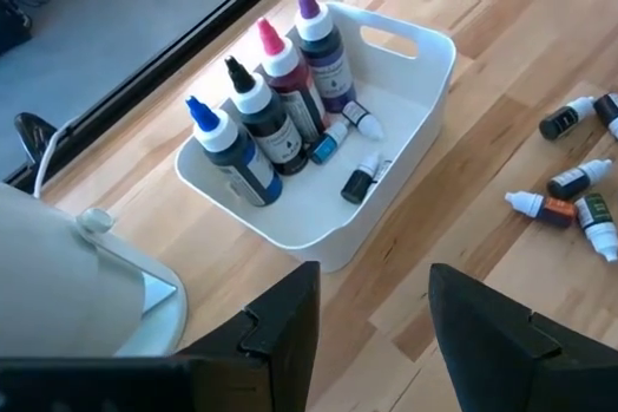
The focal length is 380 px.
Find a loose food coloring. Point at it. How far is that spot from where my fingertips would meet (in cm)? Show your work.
Where the fingertips would meet: at (381, 282), depth ≈ 11.0 cm
Loose food coloring: at (598, 213), depth ≈ 27.2 cm
Ahead = object depth − fingertip depth = 27.2 − 11.0 = 16.2 cm
Right of the fingertips ≈ 17.1 cm
Down from the fingertips ≈ -2.1 cm
Distance = √(ahead² + right² + down²) = √(16.2² + 17.1² + (-2.1)²) = 23.6 cm
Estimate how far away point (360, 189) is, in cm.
31.8
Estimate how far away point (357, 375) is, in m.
0.274
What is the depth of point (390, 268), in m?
0.303
